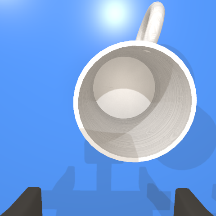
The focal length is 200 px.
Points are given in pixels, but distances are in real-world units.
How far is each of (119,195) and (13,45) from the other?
0.722ft

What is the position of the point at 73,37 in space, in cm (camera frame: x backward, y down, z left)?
(-22.7, -7.8, 3.8)

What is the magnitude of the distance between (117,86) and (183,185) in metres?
0.153

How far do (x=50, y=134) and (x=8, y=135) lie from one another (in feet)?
0.167

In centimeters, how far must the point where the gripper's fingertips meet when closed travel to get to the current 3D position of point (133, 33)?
17.9

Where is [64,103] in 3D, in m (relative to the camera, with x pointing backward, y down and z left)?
(-0.241, -0.005, 0.051)

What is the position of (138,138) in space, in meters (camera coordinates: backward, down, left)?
(-0.168, 0.025, -0.025)

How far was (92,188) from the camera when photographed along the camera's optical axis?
26.1 centimetres

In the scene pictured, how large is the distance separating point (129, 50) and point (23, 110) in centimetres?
15.6

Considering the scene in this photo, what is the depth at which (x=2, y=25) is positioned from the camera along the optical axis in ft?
0.740

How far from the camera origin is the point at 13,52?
0.757 feet

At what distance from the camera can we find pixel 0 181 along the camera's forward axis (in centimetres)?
26.1

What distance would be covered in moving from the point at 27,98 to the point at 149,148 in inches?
6.38

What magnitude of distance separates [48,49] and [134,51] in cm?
11.7

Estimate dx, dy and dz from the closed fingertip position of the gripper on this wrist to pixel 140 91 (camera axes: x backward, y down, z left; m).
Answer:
(-0.125, -0.069, -0.037)

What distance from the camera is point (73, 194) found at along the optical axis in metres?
0.263

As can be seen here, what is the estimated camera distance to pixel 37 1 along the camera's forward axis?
22.0 centimetres

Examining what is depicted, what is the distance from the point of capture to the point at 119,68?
0.748ft

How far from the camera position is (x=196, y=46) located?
226 millimetres

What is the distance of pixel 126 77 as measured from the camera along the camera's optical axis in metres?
0.230
